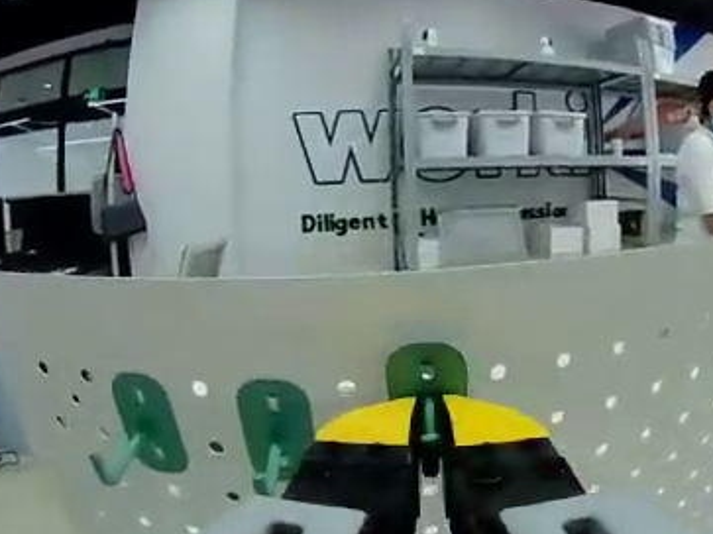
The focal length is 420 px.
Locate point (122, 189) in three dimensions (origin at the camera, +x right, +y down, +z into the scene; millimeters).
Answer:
(-1399, -394, 2150)

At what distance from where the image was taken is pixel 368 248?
102.78 inches

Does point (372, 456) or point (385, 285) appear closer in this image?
point (372, 456)

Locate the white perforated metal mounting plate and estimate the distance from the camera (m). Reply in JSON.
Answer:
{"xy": [647, 352], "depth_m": 0.137}

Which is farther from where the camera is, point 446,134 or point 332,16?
point 332,16

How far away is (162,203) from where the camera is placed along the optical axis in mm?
2251

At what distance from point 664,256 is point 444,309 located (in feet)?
0.302

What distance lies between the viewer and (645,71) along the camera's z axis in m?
1.783

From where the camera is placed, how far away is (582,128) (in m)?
1.905

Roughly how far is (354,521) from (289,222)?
2.568 meters

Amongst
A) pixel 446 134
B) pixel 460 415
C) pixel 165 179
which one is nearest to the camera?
pixel 460 415

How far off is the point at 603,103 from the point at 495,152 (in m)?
1.308

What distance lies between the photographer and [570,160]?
1.907m

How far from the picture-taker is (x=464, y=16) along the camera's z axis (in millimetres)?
2342

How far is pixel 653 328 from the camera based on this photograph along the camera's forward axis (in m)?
0.135

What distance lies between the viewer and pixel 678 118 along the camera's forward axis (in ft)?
7.585

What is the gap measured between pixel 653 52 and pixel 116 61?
13.396 ft

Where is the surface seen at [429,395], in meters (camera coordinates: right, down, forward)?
(0.021, 0.041, 0.125)
